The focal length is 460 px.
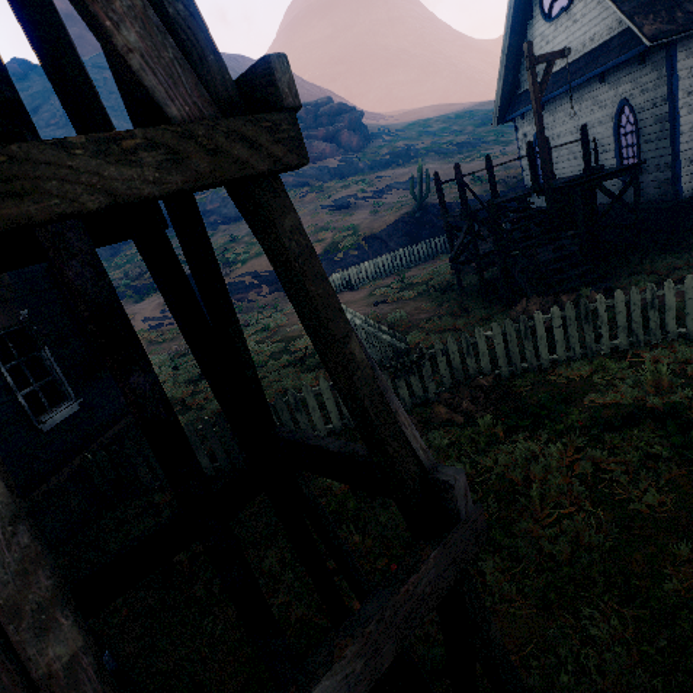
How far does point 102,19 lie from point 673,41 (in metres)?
15.7

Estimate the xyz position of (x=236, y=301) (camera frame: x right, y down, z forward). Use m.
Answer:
(-5.94, -2.34, 26.02)

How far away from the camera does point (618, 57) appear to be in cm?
1346

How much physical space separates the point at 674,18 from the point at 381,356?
11.1m

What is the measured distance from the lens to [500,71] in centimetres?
1994

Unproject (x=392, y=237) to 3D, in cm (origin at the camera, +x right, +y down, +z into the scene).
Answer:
(256, -571, 2528)

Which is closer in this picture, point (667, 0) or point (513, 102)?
point (667, 0)

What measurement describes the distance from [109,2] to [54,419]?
7680 millimetres

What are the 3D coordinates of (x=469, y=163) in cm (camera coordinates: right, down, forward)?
(1011, -1463, 3851)

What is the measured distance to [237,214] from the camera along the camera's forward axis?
133 feet

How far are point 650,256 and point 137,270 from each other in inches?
1209

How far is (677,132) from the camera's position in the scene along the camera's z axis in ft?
41.3

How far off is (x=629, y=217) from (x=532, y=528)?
14.8 m

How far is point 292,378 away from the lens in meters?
11.3

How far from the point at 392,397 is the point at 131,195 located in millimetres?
994

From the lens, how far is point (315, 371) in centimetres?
1135

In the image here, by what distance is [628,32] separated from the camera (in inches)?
522

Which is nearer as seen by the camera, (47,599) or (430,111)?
(47,599)

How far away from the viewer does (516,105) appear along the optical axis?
20.6m

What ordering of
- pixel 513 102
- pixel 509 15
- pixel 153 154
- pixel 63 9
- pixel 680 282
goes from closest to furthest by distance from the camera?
pixel 153 154 < pixel 680 282 < pixel 509 15 < pixel 513 102 < pixel 63 9

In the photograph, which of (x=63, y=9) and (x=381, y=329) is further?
(x=63, y=9)

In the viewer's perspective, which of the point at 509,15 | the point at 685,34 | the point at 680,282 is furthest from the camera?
the point at 509,15

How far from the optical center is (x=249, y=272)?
27981 mm
